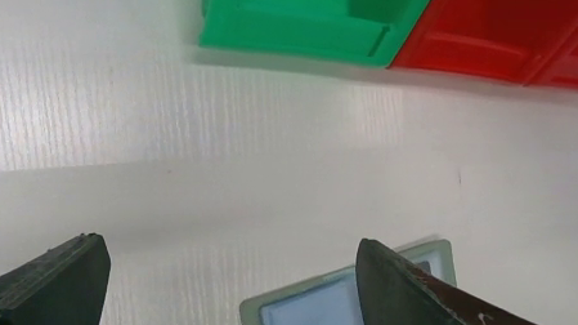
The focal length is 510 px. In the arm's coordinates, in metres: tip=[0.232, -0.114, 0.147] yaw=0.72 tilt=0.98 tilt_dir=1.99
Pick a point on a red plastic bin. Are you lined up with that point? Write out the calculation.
Red plastic bin: at (514, 0)
Going straight down, the gripper lands at: (141, 224)
Offset right in the image ≈ 0.253 m
Offset up in the image ≈ 0.155 m
Image right, in the arm's axes = (cos(yaw), sin(yaw)) = (cos(0.72), sin(0.72)) = (0.752, 0.659)
Image up, in the arm's axes = (-sin(yaw), cos(yaw)) = (-0.659, 0.752)
Move = offset right · image right + offset up · image up = 0.253 · (0.752, 0.659) + 0.155 · (-0.659, 0.752) = (0.088, 0.283) m
Goal = tip + move = (0.232, -0.114) + (0.088, 0.283) = (0.320, 0.169) m
Length of the move = √(0.088² + 0.283²) = 0.296 m
Lined up (within 0.02 m)? 0.296 ≥ 0.02, so no
